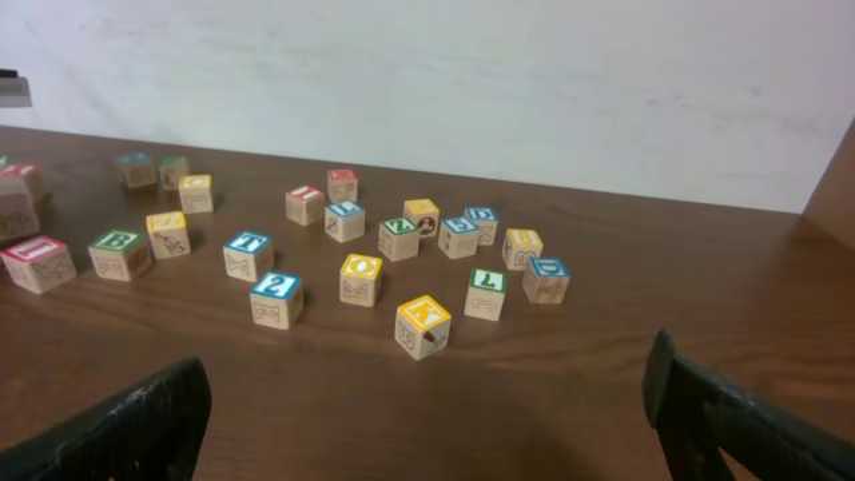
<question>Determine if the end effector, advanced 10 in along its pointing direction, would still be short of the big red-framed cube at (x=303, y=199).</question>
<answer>yes</answer>
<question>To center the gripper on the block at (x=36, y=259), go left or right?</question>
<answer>left</answer>
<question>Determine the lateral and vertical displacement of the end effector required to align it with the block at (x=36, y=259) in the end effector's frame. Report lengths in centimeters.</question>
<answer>left: 29.5 cm, down: 7.9 cm</answer>
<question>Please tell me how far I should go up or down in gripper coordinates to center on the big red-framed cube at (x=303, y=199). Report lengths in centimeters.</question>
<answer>down: 7.8 cm</answer>
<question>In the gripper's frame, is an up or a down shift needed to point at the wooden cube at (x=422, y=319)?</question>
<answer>down</answer>
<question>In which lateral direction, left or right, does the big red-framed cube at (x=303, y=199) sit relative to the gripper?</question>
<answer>left</answer>
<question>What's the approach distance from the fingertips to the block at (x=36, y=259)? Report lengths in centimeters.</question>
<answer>approximately 21.6 cm</answer>
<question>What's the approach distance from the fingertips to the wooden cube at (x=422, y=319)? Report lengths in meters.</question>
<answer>approximately 0.186 m</answer>
